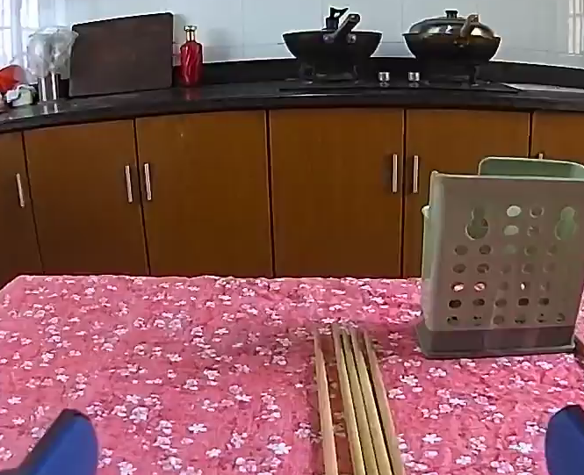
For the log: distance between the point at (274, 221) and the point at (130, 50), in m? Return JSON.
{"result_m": 0.95}
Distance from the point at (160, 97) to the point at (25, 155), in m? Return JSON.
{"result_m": 0.47}
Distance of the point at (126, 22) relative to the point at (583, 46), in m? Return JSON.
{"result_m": 1.83}
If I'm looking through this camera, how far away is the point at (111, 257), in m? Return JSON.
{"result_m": 1.63}
